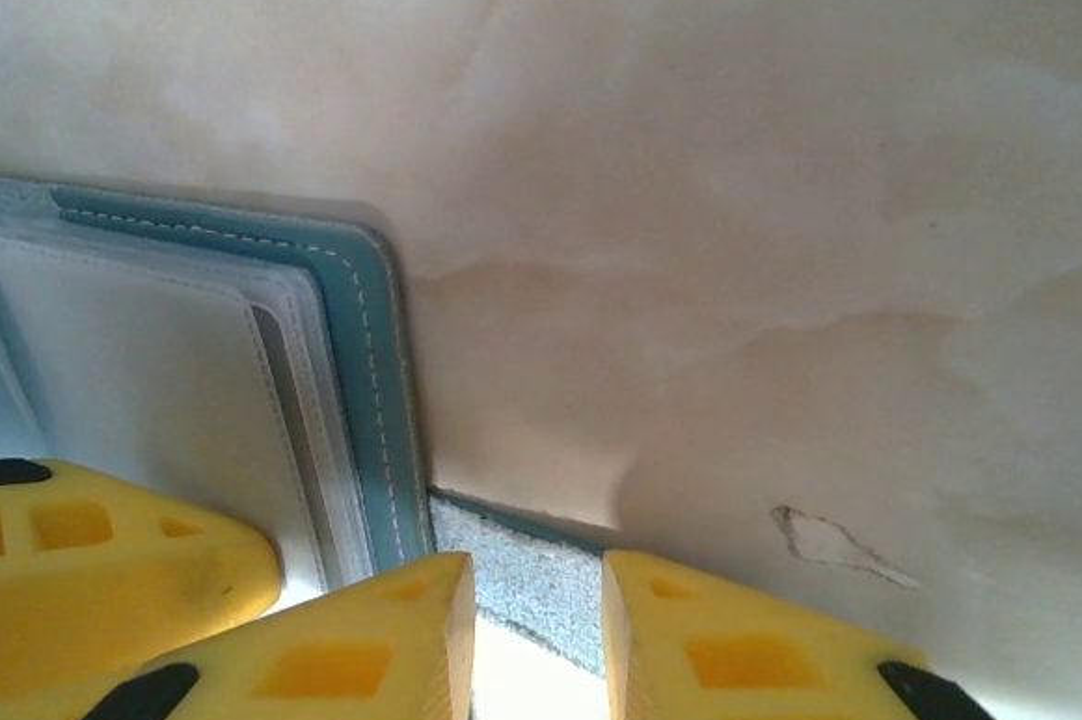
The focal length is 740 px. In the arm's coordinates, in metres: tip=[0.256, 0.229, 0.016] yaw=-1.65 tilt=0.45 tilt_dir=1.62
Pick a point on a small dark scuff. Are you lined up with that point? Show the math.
Small dark scuff: pixel (818, 542)
Going straight down, the gripper lands at: (562, 547)
Gap right in the image ~ 0.030 m
Gap up in the image ~ 0.013 m
Image right, in the arm's axes = (cos(yaw), sin(yaw)) = (cos(-1.65), sin(-1.65)) = (-0.079, -0.997)
Image up, in the arm's axes = (-sin(yaw), cos(yaw)) = (0.997, -0.079)
Move = gap right * image right + gap up * image up = 0.030 * (-0.079, -0.997) + 0.013 * (0.997, -0.079) = (0.011, -0.031) m
Target = tip + move = (0.256, 0.229) + (0.011, -0.031) = (0.267, 0.198) m
Length of the move = sqrt(0.011**2 + (-0.031)**2) = 0.033 m
Lined up (within 0.02 m)? 0.033 >= 0.02, so no
